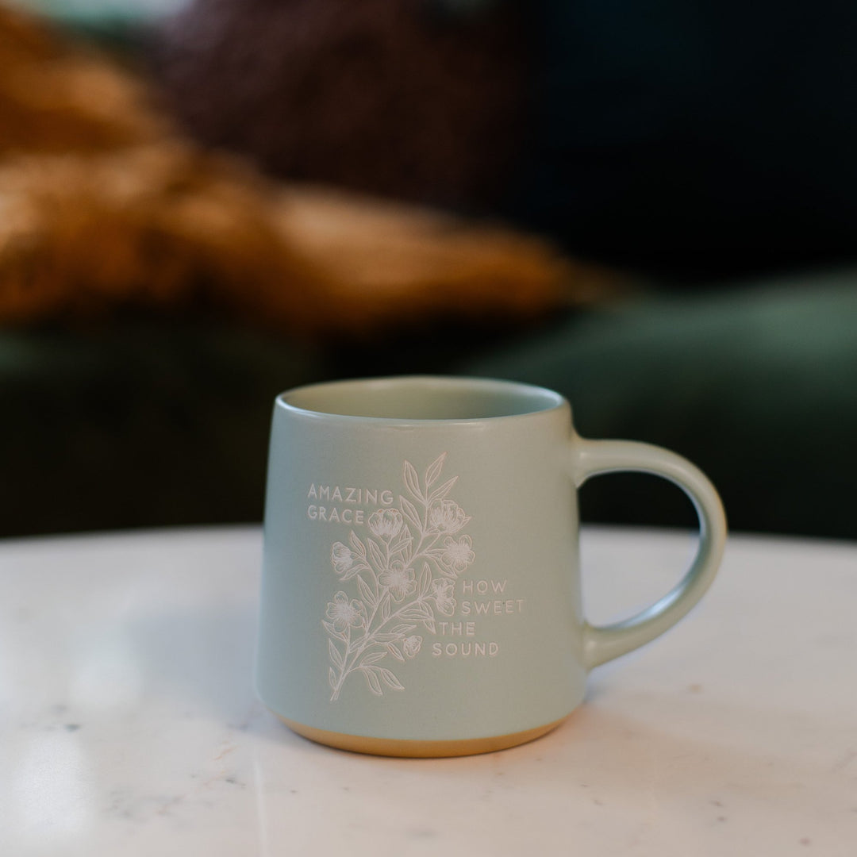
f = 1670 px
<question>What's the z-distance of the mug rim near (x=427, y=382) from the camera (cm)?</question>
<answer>I'd estimate 50.3 cm.</answer>
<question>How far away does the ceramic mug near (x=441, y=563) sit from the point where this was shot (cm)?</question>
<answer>Around 42.5 cm.</answer>
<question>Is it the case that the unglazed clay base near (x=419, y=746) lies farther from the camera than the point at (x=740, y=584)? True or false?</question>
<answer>false</answer>
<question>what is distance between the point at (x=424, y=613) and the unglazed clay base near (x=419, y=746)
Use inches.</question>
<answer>That's roughly 1.4 in.</answer>
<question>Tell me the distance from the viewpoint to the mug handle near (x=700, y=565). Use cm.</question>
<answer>Close to 46.0 cm.</answer>
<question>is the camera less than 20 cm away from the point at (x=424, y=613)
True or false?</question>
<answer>false</answer>
